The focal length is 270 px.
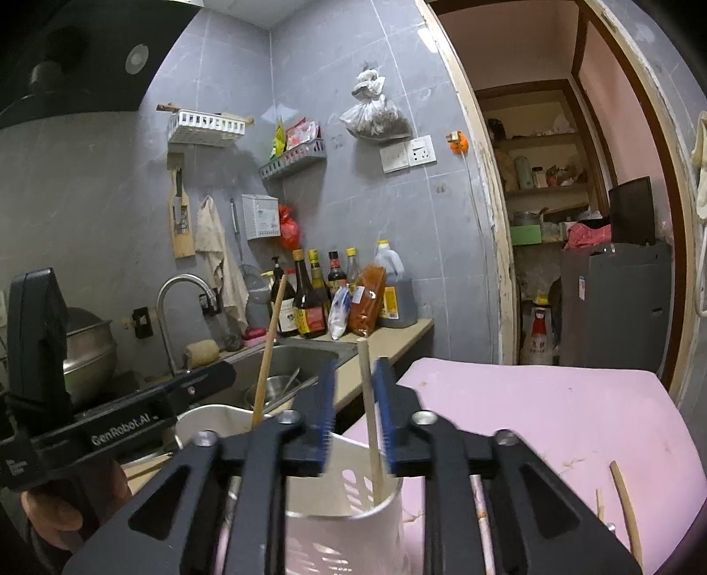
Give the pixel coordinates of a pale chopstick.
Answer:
(369,416)

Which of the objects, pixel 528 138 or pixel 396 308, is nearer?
pixel 396 308

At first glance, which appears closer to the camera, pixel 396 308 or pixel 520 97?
pixel 396 308

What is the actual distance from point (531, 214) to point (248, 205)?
1.731m

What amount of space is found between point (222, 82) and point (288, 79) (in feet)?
1.009

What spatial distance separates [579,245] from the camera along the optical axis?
3.902 feet

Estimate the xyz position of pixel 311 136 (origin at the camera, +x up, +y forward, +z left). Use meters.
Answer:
(0.560, 0.838, 0.137)

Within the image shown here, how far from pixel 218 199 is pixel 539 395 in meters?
0.987

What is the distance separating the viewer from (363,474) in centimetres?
14.4

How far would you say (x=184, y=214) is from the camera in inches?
27.27

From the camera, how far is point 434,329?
2.651 feet

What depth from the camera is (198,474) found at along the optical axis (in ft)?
0.162

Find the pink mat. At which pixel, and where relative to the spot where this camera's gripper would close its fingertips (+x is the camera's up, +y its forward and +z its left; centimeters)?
(553, 412), offset (-11.4, 12.5, -26.0)

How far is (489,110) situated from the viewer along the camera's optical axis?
5.038 feet

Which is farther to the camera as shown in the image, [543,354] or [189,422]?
[543,354]

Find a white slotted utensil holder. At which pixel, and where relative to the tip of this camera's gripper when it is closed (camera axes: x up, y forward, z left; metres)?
[349,487], offset (-0.099, 0.028, 0.002)

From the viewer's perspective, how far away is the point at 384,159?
0.772 metres

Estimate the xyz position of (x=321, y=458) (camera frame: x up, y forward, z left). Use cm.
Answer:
(-4.4, 6.5, 0.8)

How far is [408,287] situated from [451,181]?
0.334 metres

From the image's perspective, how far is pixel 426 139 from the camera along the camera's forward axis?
0.685 m
